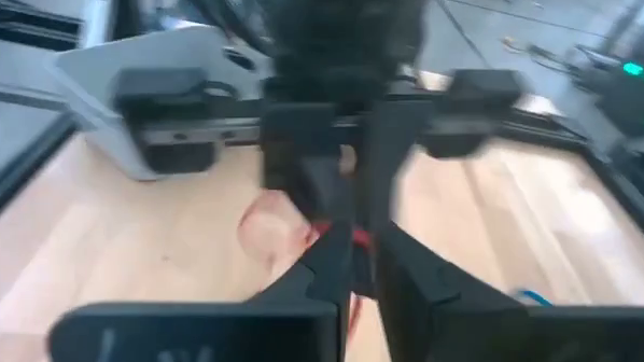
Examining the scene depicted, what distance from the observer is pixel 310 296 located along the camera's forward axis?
6.1 centimetres

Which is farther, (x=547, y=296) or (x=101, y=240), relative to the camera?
(x=547, y=296)

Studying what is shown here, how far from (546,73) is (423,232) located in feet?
12.201

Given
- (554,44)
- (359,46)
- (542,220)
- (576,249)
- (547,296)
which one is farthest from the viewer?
(554,44)

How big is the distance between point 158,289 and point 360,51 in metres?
0.238

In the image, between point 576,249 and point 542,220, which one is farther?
point 542,220

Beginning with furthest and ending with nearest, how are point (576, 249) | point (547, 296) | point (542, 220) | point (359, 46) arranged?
point (542, 220)
point (576, 249)
point (547, 296)
point (359, 46)

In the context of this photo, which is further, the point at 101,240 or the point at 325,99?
the point at 101,240

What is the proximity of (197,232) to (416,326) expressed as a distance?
0.287 metres

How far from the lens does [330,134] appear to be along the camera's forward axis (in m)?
0.146

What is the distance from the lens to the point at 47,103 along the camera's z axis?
0.401 metres

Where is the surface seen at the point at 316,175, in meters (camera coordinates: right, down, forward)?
(-0.002, -0.002, 0.143)

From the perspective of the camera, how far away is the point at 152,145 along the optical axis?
0.530 feet

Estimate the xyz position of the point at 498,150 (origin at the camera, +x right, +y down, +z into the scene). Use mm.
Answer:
(272, -47, 533)

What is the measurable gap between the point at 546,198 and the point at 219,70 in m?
0.475

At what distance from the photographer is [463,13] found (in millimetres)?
3847

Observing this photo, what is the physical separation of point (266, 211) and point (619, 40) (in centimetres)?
442.1

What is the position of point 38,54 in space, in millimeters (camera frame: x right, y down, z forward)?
(-377, -168, 468)

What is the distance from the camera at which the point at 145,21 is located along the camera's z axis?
454mm

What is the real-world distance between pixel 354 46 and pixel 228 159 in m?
0.278

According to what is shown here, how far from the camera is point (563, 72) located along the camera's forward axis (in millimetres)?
3369

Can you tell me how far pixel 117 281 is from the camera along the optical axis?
27.4 cm

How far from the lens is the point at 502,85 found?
6.29 inches
